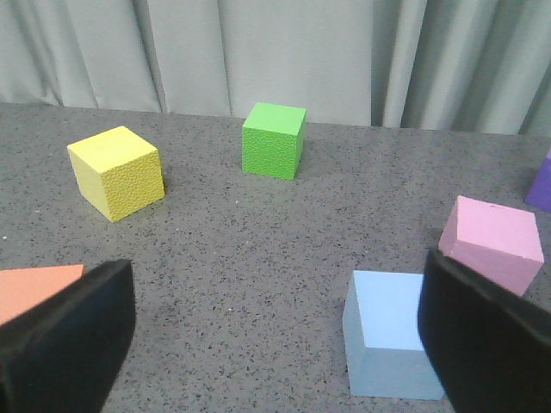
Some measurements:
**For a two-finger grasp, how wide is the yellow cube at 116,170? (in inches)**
3.5 in.

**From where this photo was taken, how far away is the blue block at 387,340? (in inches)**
10.2 in.

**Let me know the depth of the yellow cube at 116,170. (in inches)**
15.2 in.

